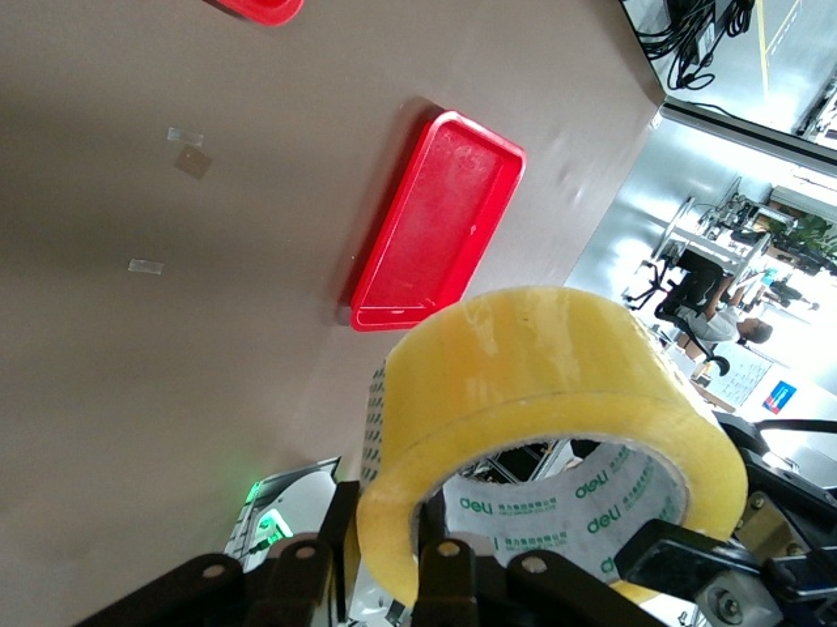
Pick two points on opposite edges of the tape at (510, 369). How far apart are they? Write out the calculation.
True span ≈ 9.6 cm
Opposite edges: (366, 448), (730, 442)
Span in pixels = √((730 − 366)² + (448 − 442)²) = 364 px
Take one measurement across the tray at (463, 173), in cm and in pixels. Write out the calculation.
True span ≈ 34.6 cm
Opposite edges: (383, 330), (484, 128)
Span in pixels = √((484 − 383)² + (330 − 128)²) = 226 px
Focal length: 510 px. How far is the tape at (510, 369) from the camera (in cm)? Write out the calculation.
Distance from the camera = focal length × true span / span in pixels = 510 × 9.6 / 364 = 13.5 cm
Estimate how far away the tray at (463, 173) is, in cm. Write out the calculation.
Distance from the camera = focal length × true span / span in pixels = 510 × 34.6 / 226 = 78.1 cm
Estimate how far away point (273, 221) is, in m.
0.585
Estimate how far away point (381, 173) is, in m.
0.667
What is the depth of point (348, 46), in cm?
53.2
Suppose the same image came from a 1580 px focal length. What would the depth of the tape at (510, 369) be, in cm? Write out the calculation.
Distance from the camera = focal length × true span / span in pixels = 1580 × 9.6 / 364 = 41.7 cm
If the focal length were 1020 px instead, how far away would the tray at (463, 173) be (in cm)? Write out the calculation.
Distance from the camera = focal length × true span / span in pixels = 1020 × 34.6 / 226 = 156.2 cm
